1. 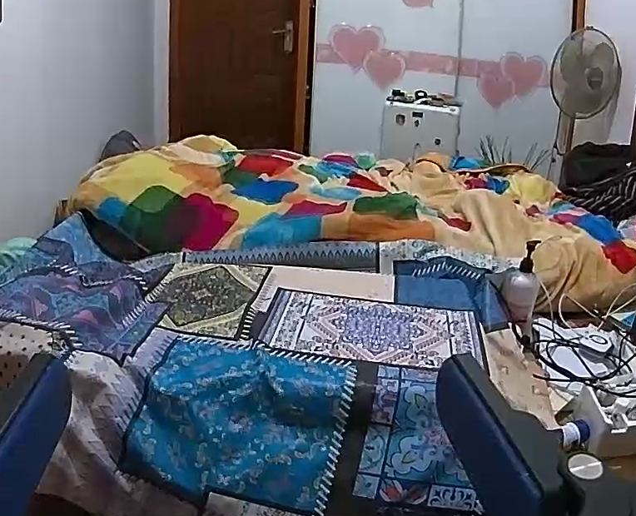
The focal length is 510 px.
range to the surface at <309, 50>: 244.3 centimeters
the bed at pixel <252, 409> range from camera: 61.0 centimeters
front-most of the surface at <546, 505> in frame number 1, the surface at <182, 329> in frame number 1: the surface at <546, 505> in frame number 1
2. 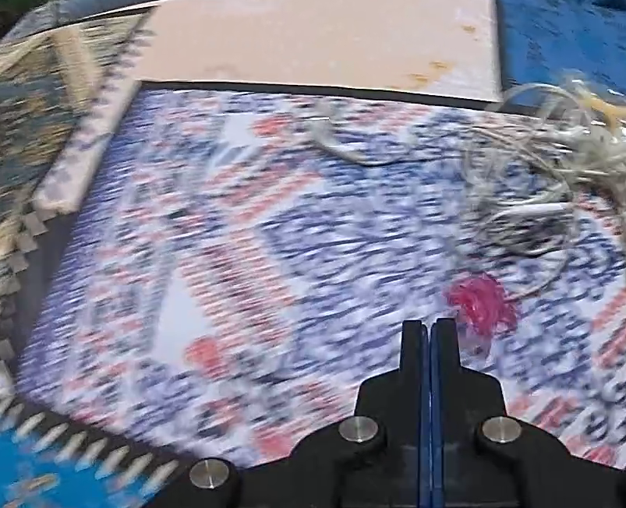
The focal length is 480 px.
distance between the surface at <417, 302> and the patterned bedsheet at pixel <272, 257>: 5.7 centimeters
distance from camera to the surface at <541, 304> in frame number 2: 15.9 centimeters
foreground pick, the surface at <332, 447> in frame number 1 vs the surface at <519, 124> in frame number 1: the surface at <332, 447> in frame number 1
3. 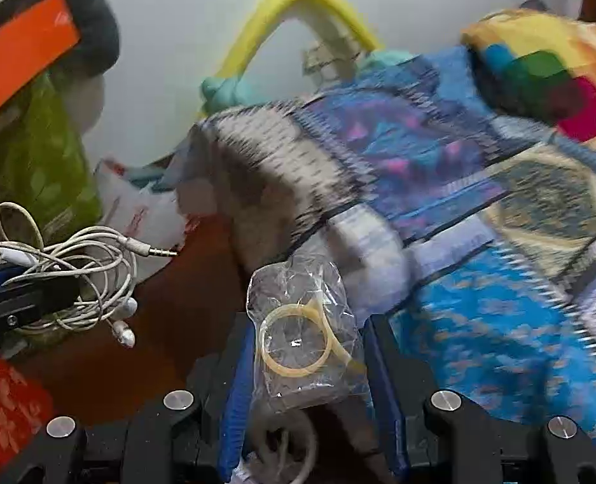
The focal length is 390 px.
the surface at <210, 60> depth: 103.3 centimeters
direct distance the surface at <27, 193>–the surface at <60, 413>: 51.8 centimeters
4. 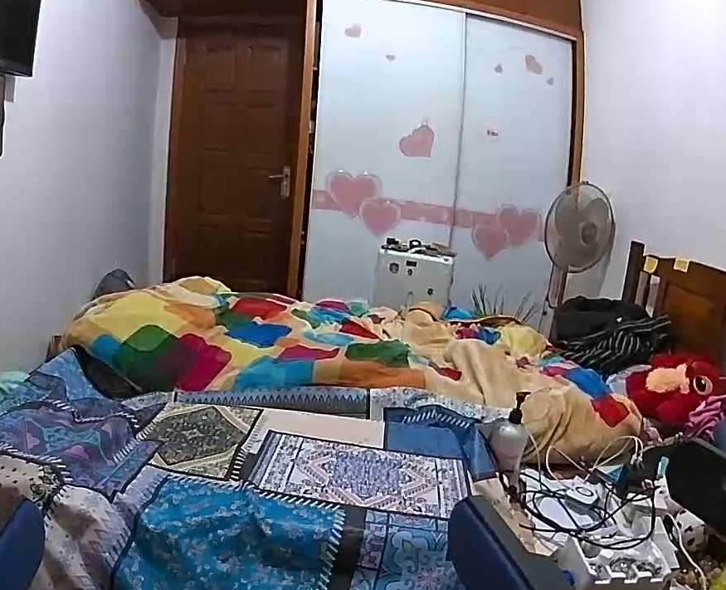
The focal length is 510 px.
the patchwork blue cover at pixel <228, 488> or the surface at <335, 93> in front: the patchwork blue cover at pixel <228, 488>
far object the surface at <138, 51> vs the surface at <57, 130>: the surface at <138, 51>
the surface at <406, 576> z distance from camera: 56.2 centimeters
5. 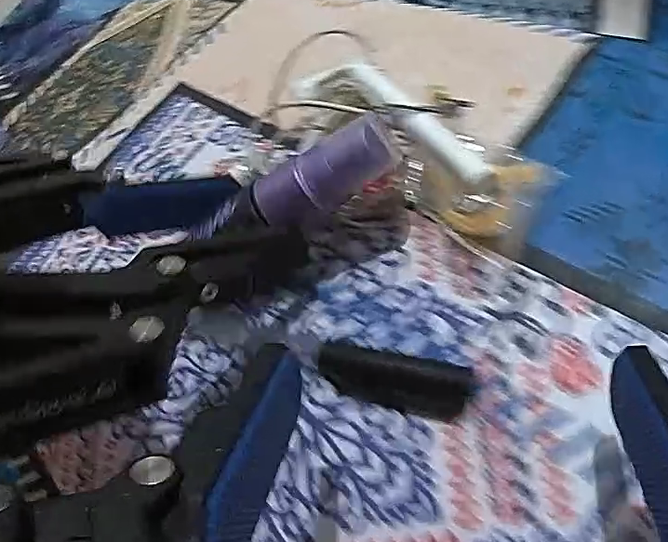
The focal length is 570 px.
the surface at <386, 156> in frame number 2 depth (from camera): 19.8 centimeters
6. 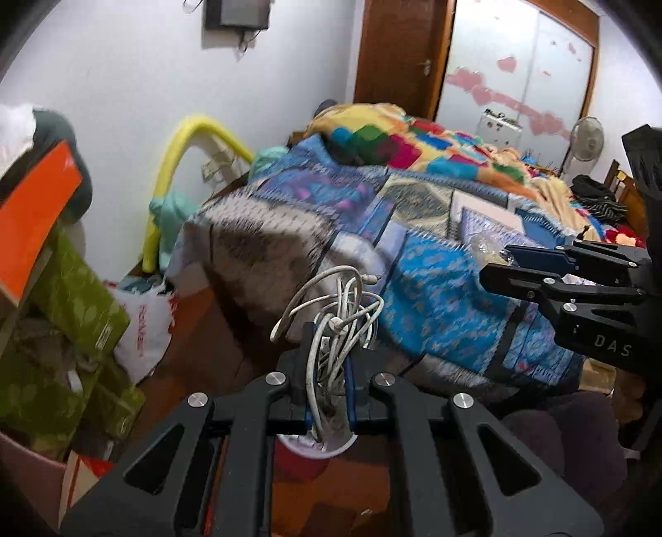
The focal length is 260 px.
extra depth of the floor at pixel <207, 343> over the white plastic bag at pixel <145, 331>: 13.7 centimeters
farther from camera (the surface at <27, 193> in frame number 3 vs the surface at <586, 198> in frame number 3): the surface at <27, 193> in frame number 3
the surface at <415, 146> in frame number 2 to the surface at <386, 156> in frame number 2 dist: 1.4 centimeters
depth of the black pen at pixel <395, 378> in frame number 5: 15.6 centimeters
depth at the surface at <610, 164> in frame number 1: 155.3 centimeters
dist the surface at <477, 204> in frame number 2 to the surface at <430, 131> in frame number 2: 4.3 centimeters
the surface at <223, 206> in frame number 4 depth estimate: 317.6 centimeters
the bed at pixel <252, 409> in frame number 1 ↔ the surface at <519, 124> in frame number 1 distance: 245.1 centimeters
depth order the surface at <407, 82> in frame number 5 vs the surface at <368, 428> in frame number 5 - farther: the surface at <407, 82> in frame number 5
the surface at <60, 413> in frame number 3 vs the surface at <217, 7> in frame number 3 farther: the surface at <217, 7> in frame number 3
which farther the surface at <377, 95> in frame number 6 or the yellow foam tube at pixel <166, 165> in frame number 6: the surface at <377, 95> in frame number 6
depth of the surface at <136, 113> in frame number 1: 285.4 centimeters
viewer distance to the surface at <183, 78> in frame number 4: 299.7 centimeters
